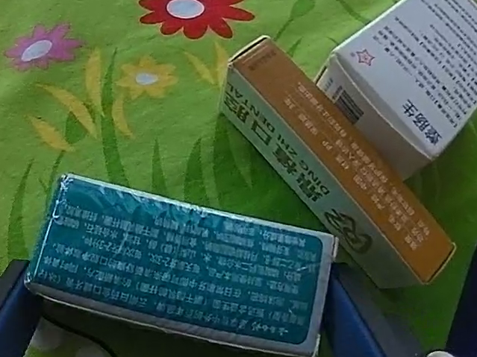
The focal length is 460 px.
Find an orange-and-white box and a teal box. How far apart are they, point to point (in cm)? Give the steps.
Orange-and-white box: pixel (326, 162), depth ≈ 11.1 cm
Teal box: pixel (181, 273), depth ≈ 10.1 cm
Difference in the image plane ≈ 4.4 cm
Depth difference = 11.1 - 10.1 = 1.0 cm
Straight-line distance = sqrt(difference in the image plane^2 + depth difference^2) = sqrt(4.4^2 + 1.0^2) = 4.5 cm
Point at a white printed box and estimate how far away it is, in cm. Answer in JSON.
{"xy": [421, 69], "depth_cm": 11.3}
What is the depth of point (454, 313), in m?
0.126
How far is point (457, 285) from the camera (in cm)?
13.0
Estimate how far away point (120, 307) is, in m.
0.098
